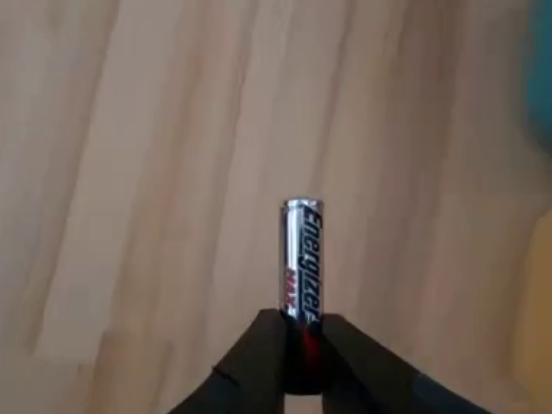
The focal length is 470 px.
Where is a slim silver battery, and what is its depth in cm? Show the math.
Position in the image: (301, 212)
Edges: (300, 323), (302, 199)
Size in pixels = √((302 − 300)² + (323 − 199)²) = 124 px
Real size ≈ 2.6 cm
Depth = focal length × real size / size in pixels = 470 × 2.6 / 124 = 9.9 cm
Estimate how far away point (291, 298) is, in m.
0.10
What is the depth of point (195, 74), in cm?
19.2
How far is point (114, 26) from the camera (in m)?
0.19
